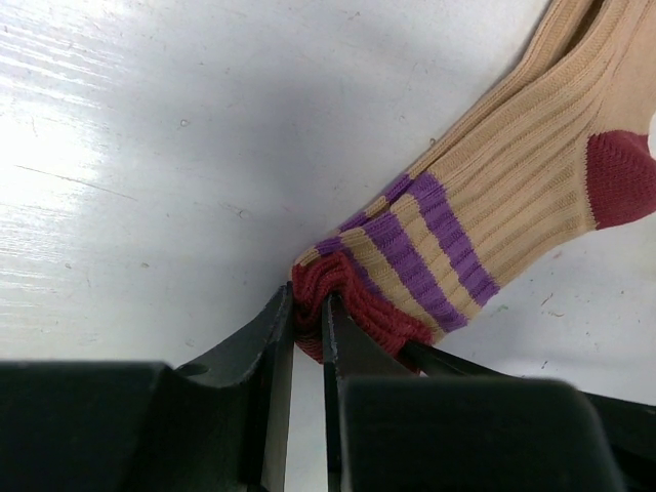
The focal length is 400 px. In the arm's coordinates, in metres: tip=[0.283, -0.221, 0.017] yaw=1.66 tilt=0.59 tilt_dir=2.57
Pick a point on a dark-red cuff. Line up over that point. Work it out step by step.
Dark-red cuff: pixel (338, 282)
Going straight down, the gripper lands at: (310, 296)
Gap right in the image ≈ 0.010 m
Gap up in the image ≈ 0.005 m
Image right, in the arm's axes = (cos(yaw), sin(yaw)) = (cos(1.66), sin(1.66)) = (-0.089, 0.996)
Image up, in the arm's axes = (-sin(yaw), cos(yaw)) = (-0.996, -0.089)
Move = gap right × image right + gap up × image up = 0.010 × (-0.089, 0.996) + 0.005 × (-0.996, -0.089) = (-0.006, 0.010) m
Goal = tip + move = (0.283, -0.221) + (-0.006, 0.010) = (0.277, -0.211) m
Distance to move = √((-0.006)² + 0.010²) = 0.012 m
Lined up to begin with (within 0.02 m)? 0.012 < 0.02, so yes
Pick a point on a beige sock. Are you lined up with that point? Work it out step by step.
Beige sock: pixel (513, 195)
Going straight down, the gripper lands at: (310, 296)
Gap right in the image ≈ 0.093 m
Gap up in the image ≈ 0.028 m
Image right, in the arm's axes = (cos(yaw), sin(yaw)) = (cos(1.66), sin(1.66)) = (-0.089, 0.996)
Image up, in the arm's axes = (-sin(yaw), cos(yaw)) = (-0.996, -0.089)
Move = gap right × image right + gap up × image up = 0.093 × (-0.089, 0.996) + 0.028 × (-0.996, -0.089) = (-0.036, 0.090) m
Goal = tip + move = (0.283, -0.221) + (-0.036, 0.090) = (0.247, -0.131) m
Distance to move = √((-0.036)² + 0.090²) = 0.097 m
Lined up (within 0.02 m)? 0.097 ≥ 0.02, so no
